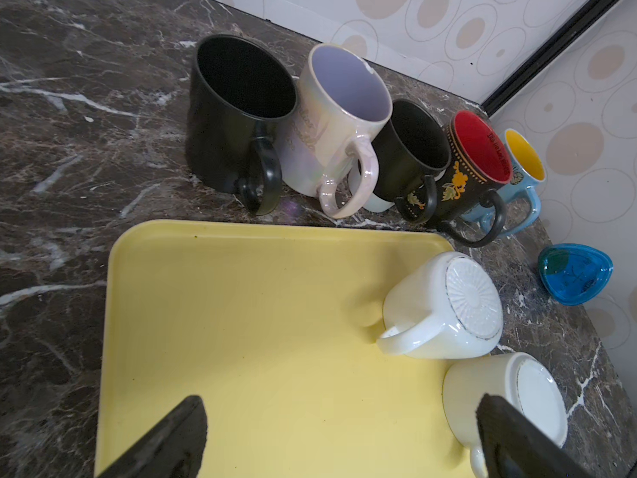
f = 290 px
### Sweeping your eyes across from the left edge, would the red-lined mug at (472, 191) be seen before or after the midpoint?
After.

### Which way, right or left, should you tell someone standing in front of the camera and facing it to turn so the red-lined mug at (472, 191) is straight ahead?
Left.

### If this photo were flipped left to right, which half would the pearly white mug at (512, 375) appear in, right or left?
Left.

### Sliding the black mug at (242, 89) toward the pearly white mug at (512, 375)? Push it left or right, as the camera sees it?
Right.

